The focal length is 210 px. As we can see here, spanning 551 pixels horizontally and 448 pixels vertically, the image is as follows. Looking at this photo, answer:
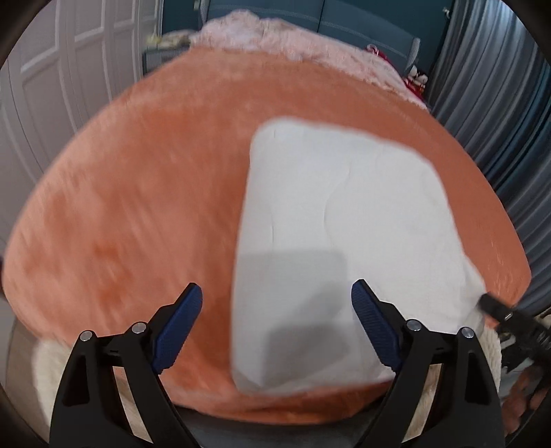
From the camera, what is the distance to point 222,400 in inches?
5.74

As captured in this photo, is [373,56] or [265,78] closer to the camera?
[265,78]

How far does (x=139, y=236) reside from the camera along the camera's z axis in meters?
0.221

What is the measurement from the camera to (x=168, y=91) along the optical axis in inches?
17.96

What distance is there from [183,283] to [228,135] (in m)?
0.283

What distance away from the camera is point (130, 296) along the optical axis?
17.9cm

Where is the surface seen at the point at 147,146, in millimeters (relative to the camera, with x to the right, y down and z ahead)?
(-232, -139, 312)

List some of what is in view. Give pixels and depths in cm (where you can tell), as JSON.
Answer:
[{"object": "white folded garment", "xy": [344, 206]}, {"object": "orange blanket", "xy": [155, 192], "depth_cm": 26.2}]

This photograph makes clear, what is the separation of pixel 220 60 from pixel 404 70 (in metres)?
1.670

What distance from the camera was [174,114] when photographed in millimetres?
385

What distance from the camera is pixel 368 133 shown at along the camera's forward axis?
1.663 feet

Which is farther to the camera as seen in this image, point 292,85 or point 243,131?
point 292,85

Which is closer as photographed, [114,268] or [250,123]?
[114,268]

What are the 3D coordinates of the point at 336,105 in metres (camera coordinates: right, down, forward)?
(0.193, -0.375, 0.581)

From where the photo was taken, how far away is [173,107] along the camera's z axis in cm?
40.7

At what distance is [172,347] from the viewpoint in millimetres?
71

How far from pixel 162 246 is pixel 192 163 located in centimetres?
14.9

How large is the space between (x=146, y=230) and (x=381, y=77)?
1597mm
